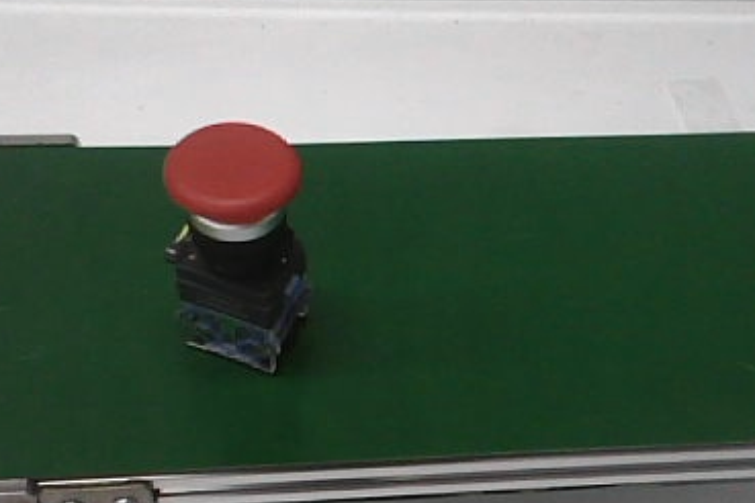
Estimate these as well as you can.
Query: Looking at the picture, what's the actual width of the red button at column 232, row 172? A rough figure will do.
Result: About 4 cm
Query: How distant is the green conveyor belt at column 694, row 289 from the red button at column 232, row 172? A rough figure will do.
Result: About 18 cm
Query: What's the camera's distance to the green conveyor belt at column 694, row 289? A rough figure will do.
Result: About 36 cm
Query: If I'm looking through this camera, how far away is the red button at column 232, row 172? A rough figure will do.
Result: About 28 cm
